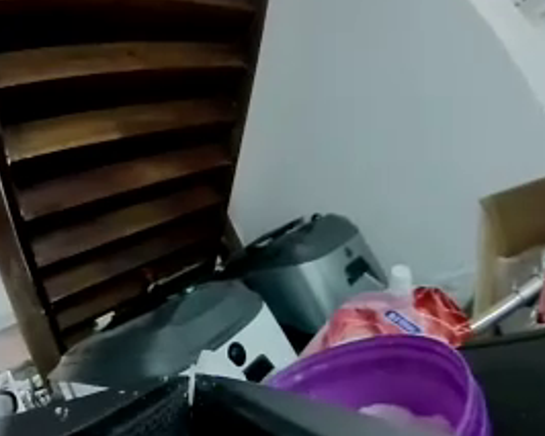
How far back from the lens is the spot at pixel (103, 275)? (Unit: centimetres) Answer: 151.3 centimetres.
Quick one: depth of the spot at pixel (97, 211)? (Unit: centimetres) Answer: 137.4 centimetres.
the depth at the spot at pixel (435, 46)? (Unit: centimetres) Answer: 105.5 centimetres.
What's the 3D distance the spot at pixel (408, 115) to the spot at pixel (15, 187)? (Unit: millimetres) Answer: 1564 millimetres.
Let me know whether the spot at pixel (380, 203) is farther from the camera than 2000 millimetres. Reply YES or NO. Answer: NO.
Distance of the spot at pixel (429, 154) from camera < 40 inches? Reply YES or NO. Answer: NO.
